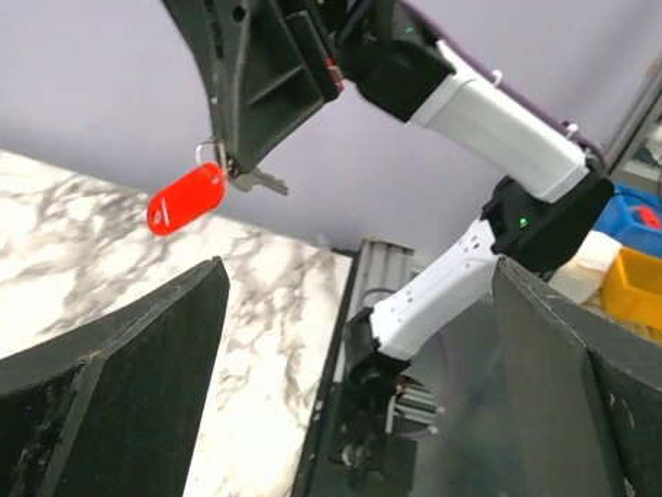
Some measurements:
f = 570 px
**Euclidean distance, fingertips → the red tag located at [197, 193]? Reply in plain English.**
It measures 14.8 centimetres.

